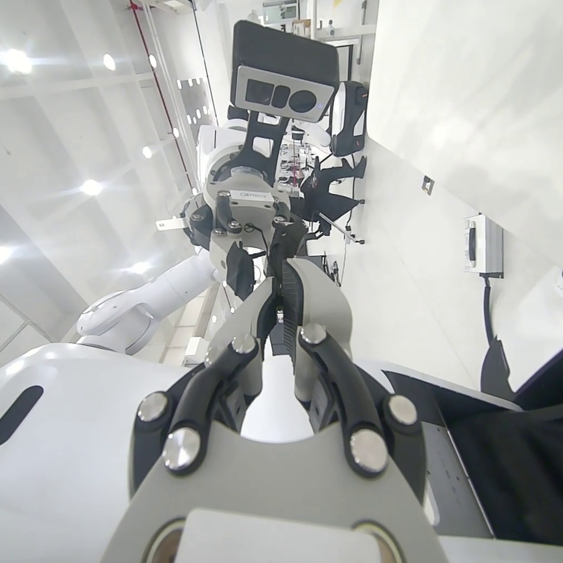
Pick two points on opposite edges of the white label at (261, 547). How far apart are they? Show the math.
True span ≈ 3.5 cm
Edges: (179, 547), (378, 547)
Span in the image = 378 - 179 = 199 px
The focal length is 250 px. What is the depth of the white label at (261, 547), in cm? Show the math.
Distance from the camera = focal length × true span / span in the image = 250 × 3.5 / 199 = 4.4 cm
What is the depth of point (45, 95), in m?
4.096
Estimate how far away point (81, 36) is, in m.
4.614
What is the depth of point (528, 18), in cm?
17.4
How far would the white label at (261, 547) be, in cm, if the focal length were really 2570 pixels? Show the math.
Distance from the camera = focal length × true span / span in the image = 2570 × 3.5 / 199 = 45.2 cm
